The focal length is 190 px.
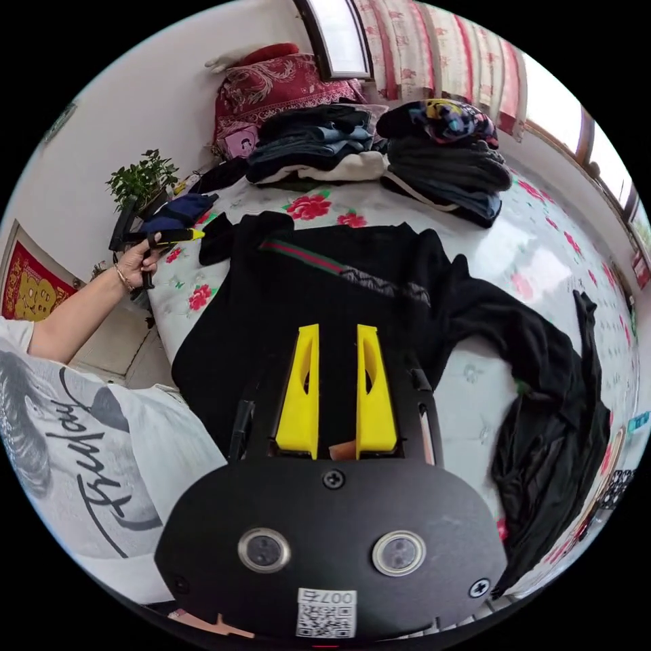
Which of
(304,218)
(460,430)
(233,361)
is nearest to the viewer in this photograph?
(460,430)

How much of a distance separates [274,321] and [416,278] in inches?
12.23

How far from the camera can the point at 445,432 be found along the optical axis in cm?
27.9

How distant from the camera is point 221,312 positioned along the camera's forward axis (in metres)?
0.43

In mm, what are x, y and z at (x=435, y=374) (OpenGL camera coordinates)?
(194, -75, -300)

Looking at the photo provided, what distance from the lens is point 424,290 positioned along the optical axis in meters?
0.35

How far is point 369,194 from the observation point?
0.55 m

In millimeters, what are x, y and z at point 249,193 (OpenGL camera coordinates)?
(-349, 625, -682)

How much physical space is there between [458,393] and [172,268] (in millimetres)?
968

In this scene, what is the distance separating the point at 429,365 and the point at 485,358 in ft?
0.47

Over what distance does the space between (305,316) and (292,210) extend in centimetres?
43.3

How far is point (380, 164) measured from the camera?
0.54 metres

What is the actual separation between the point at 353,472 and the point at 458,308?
41.4 centimetres

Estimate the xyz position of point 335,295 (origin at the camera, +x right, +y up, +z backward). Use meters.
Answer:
(0.018, 0.078, -0.392)

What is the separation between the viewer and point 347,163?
21.80 inches

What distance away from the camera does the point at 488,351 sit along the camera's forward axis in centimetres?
31.4

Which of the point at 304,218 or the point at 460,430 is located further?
the point at 304,218

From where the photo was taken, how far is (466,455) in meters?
0.25

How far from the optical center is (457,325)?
1.076ft

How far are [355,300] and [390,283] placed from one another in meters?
0.09

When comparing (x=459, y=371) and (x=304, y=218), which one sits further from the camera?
(x=304, y=218)

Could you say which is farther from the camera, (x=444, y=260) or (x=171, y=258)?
(x=171, y=258)

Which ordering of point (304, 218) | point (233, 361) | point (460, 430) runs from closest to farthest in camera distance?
1. point (460, 430)
2. point (233, 361)
3. point (304, 218)
